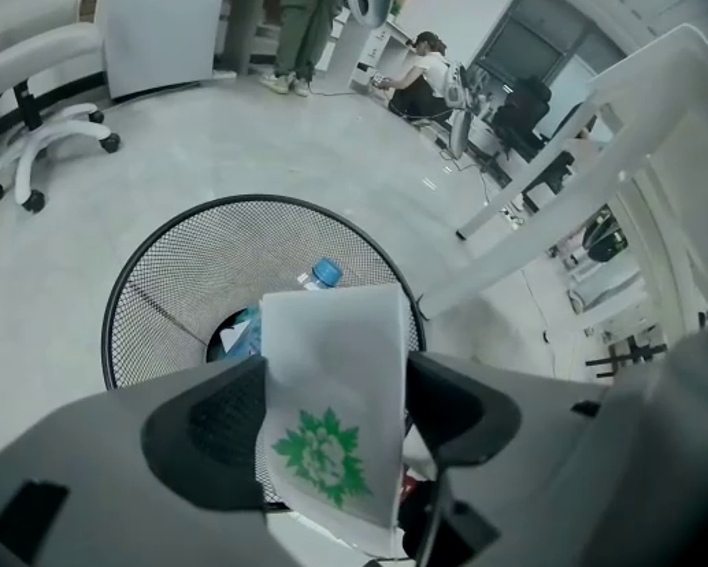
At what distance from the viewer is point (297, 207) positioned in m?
0.184

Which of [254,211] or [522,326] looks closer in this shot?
[254,211]

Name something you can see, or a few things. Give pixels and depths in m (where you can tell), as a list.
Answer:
- blue-capped bottle (322, 274): 0.221 m
- white paper packet (337, 386)
- bin (171, 277): 0.140 m

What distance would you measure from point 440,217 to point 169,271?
93.4 cm

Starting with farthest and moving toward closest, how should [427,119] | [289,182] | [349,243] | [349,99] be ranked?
[427,119], [349,99], [289,182], [349,243]

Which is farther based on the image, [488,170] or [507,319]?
[488,170]

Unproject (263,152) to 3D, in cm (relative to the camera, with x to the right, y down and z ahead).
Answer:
(-29.7, -43.1, 56.6)

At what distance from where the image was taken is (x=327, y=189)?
0.613 metres

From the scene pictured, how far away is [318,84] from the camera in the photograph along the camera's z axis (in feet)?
3.833

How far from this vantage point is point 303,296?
8.7 cm

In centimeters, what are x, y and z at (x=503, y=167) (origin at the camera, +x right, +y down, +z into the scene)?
(196.2, -140.8, 214.2)

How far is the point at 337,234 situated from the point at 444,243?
671mm

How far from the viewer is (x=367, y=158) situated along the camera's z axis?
0.827 metres

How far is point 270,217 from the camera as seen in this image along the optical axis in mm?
186

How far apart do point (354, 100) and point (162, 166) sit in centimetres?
148.8

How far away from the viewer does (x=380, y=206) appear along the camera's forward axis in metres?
0.690

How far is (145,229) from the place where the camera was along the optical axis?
0.316 meters

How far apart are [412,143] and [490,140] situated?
5.516 ft
